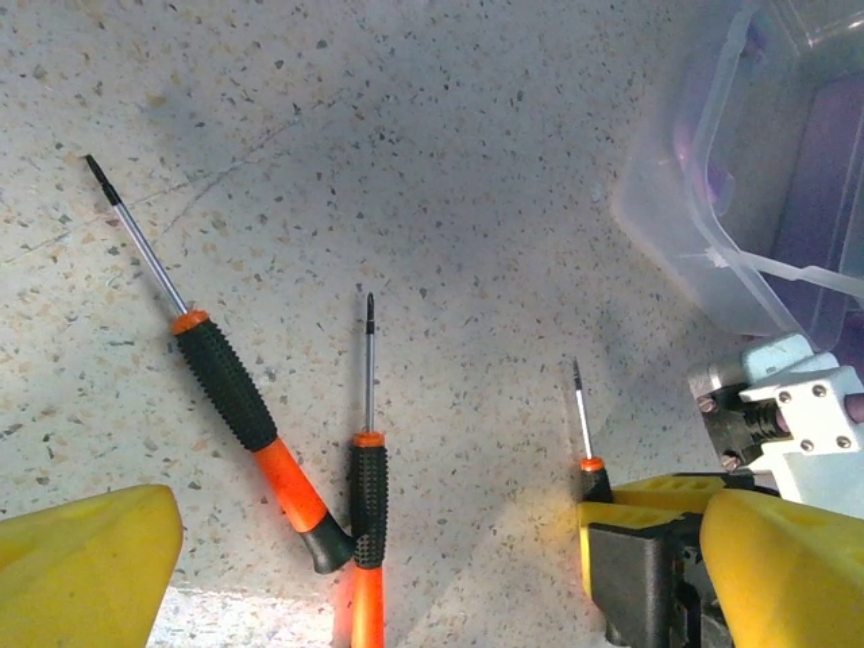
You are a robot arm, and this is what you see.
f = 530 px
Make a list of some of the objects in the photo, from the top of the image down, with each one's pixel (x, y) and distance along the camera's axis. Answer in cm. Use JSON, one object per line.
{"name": "clear plastic container", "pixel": [743, 176], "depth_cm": 34.6}
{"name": "orange black screwdriver", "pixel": [216, 366], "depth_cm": 15.5}
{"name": "orange black screwdriver", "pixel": [369, 454], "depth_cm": 18.2}

